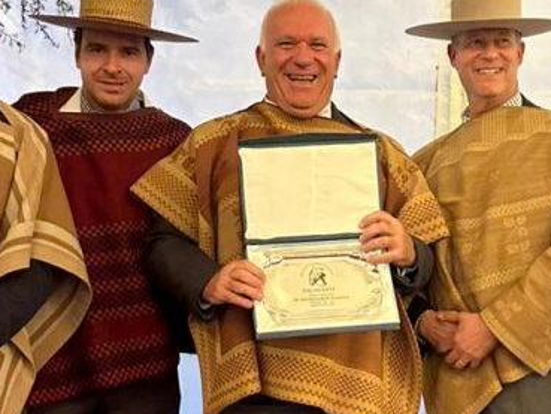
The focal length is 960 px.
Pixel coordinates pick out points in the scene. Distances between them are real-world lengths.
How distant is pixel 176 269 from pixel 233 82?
1304mm

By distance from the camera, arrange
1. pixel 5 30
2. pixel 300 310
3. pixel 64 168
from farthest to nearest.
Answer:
pixel 5 30, pixel 64 168, pixel 300 310

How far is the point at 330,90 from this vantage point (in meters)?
2.38

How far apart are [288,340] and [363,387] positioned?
0.20 meters

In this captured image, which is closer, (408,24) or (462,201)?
(462,201)

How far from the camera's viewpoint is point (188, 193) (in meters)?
2.33

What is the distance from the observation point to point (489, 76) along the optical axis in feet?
8.24

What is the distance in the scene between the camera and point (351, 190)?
2.16m

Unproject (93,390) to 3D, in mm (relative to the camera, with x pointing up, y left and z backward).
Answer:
(-468, 464, -2452)

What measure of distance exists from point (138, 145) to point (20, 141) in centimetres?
44

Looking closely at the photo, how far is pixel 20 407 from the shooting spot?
2084 mm

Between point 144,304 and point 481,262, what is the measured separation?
865mm

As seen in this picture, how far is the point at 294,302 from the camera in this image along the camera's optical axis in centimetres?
209

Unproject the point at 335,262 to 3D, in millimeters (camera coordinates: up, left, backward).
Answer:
(-123, -133, -2126)

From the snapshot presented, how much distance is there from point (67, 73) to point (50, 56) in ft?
0.28

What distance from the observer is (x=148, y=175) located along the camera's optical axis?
2375 millimetres

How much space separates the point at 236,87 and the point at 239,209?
1252 millimetres

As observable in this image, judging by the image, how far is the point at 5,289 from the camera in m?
2.02

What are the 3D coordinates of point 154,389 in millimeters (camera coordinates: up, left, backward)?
(-479, 318, -2525)

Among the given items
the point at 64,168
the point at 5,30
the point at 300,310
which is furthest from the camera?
the point at 5,30

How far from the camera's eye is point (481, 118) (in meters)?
2.50

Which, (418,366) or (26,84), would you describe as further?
(26,84)

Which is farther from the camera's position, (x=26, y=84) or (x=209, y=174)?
(x=26, y=84)
